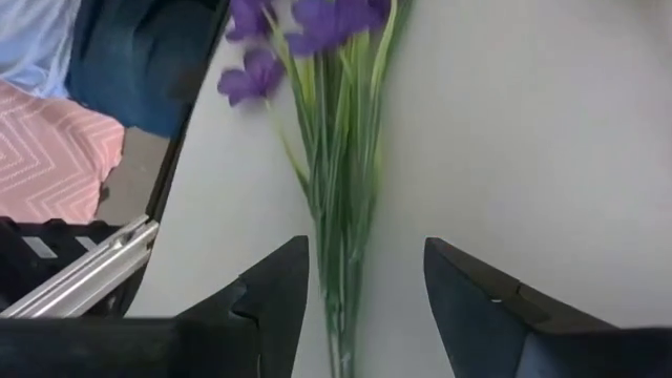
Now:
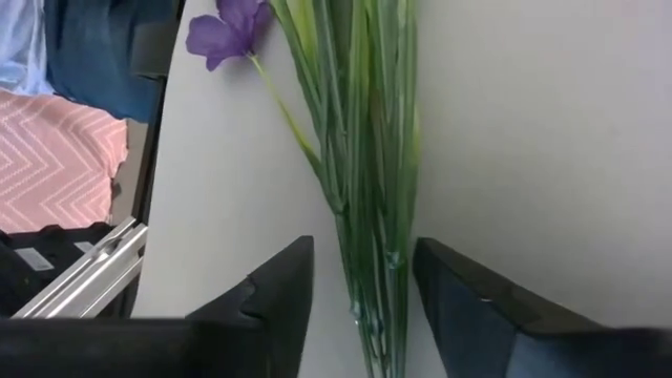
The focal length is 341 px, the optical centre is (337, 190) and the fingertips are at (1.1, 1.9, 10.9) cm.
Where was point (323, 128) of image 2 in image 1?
[313, 160]
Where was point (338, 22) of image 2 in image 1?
[331, 85]
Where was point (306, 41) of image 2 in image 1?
[307, 97]
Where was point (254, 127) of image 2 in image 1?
[260, 152]
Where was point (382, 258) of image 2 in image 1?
[346, 254]
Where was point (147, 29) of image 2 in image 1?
[183, 65]
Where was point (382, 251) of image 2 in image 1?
[347, 249]
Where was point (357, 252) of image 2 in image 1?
[329, 249]
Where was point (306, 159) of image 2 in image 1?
[297, 179]
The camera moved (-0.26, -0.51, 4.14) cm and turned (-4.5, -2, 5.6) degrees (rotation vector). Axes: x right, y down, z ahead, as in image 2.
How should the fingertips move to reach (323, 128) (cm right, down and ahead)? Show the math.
Same point in image 1: (313, 160)
Lens distortion: small
Without the rotation = (313, 160) rotated by (4.5, 2, -5.6) degrees = (321, 135)
Parallax in y = 135 - 128 = 7 px, too small to triangulate
Estimated depth ≈ 11.4 cm
Right of the camera = (x - centre x) × depth / focal length = (323 - 337) × 11.4 / 341 = -0.5 cm
Down from the camera = (y - centre y) × depth / focal length = (128 - 190) × 11.4 / 341 = -2.1 cm
From the fingertips = (right, down, depth) - fingertips = (-0.5, -2.1, 11.4) - (1.1, 1.9, 10.9) = (-1.6, -4.0, 0.5) cm
Is that point where the fingertips would close? no
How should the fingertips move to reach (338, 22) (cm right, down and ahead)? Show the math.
Same point in image 1: (331, 85)
Lens distortion: small
Without the rotation = (331, 85) rotated by (4.5, 2, -5.6) degrees = (331, 56)
Parallax in y = 56 - 22 = 34 px
Pixels from centre = 56 - 190 = -134 px
Depth = (focal length × move down - pixels from centre × move ahead) / parallax = (341 × (-0.51) - (-134) × 4.14) / 34 = (-173.91 - (-554.76)) / 34 = 380.85 / 34 = 11.2 cm
Right of the camera = (x - centre x) × depth / focal length = (338 - 337) × 11.2 / 341 = 0.0 cm
Down from the camera = (y - centre y) × depth / focal length = (22 - 190) × 11.2 / 341 = -5.5 cm
From the fingertips = (right, down, depth) - fingertips = (0.0, -5.5, 11.2) - (1.1, 1.9, 10.9) = (-1.1, -7.4, 0.3) cm
Is that point where the fingertips would close? no
